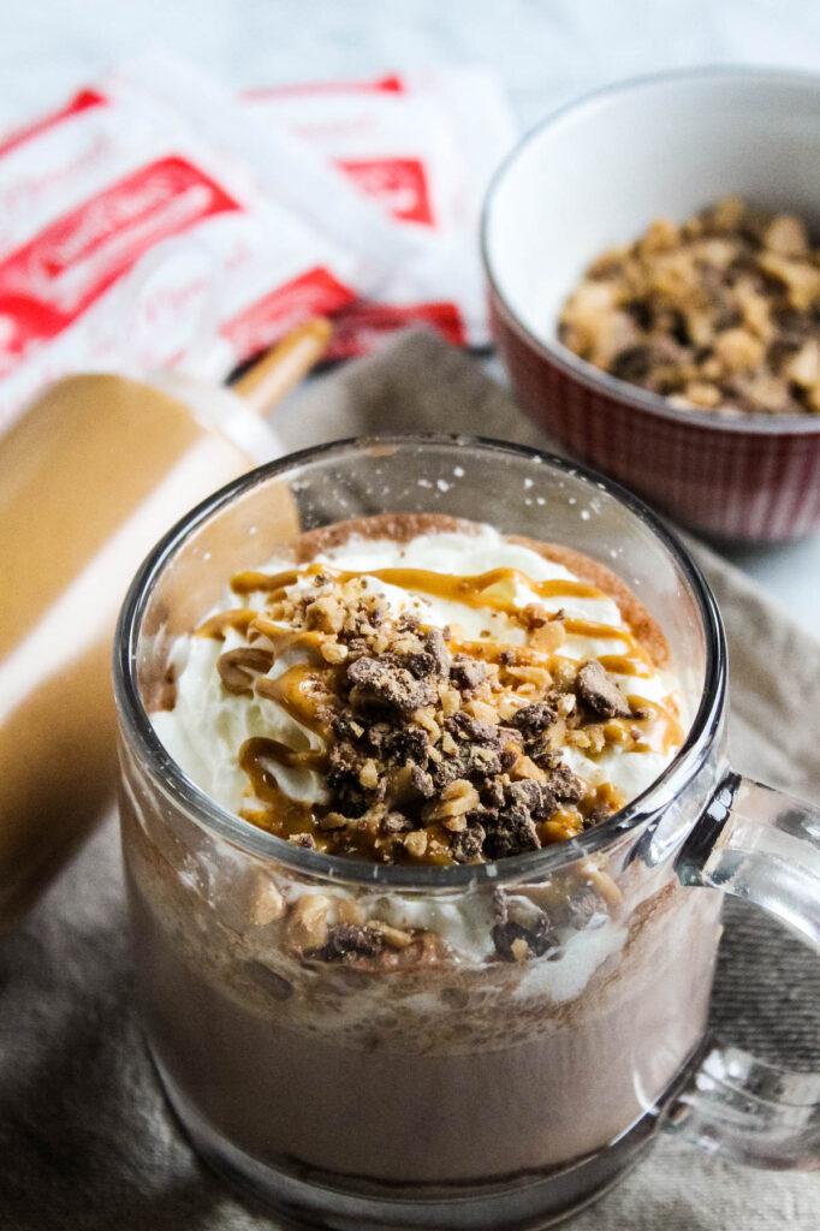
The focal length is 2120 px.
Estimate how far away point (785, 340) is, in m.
0.43
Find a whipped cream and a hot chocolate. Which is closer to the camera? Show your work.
Whipped cream: at (444, 552), depth: about 31.3 cm
Hot chocolate: at (417, 780), depth: about 26.5 cm
Depths: 26.5 < 31.3
Closer: hot chocolate
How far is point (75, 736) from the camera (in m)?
0.34
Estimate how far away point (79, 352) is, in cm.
45.9
